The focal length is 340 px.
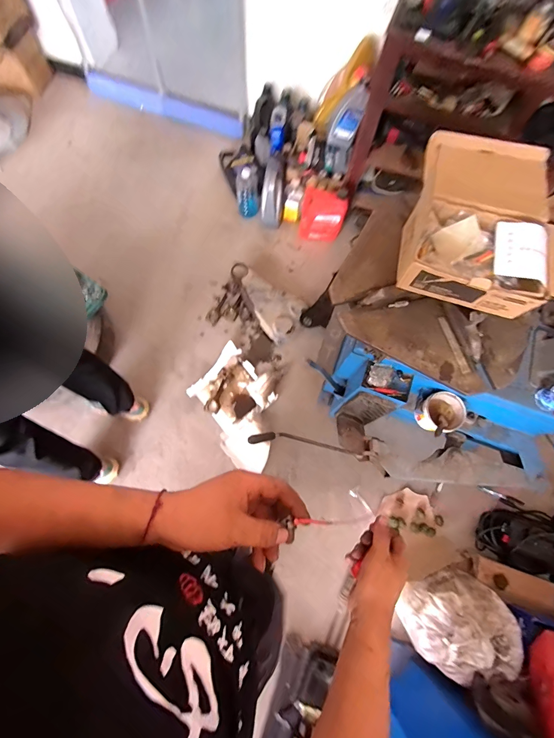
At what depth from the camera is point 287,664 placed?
48.03 inches

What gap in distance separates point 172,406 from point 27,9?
2.220 m

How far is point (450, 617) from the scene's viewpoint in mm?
1102

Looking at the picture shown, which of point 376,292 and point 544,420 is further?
point 544,420

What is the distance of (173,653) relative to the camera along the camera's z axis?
0.261 metres

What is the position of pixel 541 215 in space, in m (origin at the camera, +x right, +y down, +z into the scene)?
(0.593, -0.344, 0.751)

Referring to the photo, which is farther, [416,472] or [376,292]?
[416,472]

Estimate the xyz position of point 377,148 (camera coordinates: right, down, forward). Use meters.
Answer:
(0.448, -0.982, 1.492)

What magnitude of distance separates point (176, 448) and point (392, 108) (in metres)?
1.600

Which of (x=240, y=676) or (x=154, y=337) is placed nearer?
(x=240, y=676)

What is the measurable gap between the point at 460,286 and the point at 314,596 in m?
1.214

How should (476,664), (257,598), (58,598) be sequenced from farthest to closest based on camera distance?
(476,664), (257,598), (58,598)

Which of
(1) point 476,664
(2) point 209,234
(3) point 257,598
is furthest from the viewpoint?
(2) point 209,234

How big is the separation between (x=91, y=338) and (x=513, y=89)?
68.03 inches

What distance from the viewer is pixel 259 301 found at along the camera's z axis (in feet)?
5.101

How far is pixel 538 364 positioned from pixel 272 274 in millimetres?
1146

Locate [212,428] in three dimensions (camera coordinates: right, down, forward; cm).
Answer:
(-28.2, 25.8, 145.5)

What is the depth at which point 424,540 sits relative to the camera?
4.424 ft

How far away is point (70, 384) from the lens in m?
1.100

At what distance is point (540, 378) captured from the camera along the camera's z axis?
40.39 inches

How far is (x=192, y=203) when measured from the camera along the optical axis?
1.848 meters

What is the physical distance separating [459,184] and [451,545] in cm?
129.9

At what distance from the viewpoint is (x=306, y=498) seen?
4.562 feet
